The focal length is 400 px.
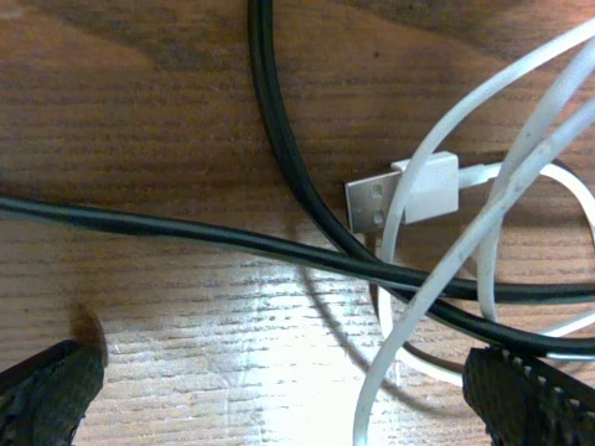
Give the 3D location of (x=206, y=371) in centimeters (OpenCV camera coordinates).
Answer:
(-2.4, 3.9, 10.4)

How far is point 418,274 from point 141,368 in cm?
7.2

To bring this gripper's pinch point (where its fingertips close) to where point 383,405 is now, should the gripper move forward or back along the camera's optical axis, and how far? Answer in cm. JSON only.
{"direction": "forward", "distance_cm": 2.4}

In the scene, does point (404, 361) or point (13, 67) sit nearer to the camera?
point (13, 67)

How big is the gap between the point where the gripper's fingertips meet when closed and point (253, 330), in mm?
12

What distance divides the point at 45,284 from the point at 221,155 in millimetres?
50

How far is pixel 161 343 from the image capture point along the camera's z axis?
0.099m

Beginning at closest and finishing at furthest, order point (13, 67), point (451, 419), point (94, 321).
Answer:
point (13, 67), point (94, 321), point (451, 419)

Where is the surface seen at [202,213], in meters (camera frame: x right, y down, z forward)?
(-0.021, -0.002, 0.090)

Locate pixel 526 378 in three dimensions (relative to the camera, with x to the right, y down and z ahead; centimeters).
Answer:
(4.3, 2.9, 7.7)

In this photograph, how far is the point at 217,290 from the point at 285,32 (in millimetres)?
59

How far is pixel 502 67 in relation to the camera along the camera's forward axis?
0.090 m

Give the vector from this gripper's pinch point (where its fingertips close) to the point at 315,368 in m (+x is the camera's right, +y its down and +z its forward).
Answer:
(0.009, 0.006, 0.015)

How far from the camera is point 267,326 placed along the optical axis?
0.103m

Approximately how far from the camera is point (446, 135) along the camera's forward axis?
0.091 m

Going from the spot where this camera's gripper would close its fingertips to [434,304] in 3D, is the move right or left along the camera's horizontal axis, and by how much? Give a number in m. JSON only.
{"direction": "right", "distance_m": 0.034}

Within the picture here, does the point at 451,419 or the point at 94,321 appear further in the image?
the point at 451,419

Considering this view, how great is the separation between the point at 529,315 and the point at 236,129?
9.7cm

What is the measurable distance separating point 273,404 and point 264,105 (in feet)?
0.263

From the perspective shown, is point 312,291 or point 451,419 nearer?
point 312,291

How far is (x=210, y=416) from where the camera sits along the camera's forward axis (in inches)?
4.32

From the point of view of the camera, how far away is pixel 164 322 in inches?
3.83

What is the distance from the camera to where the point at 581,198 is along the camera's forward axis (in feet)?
0.343

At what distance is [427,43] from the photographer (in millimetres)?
86

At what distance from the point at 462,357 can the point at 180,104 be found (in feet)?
0.335

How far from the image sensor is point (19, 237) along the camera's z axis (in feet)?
0.277

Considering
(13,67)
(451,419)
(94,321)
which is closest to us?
(13,67)
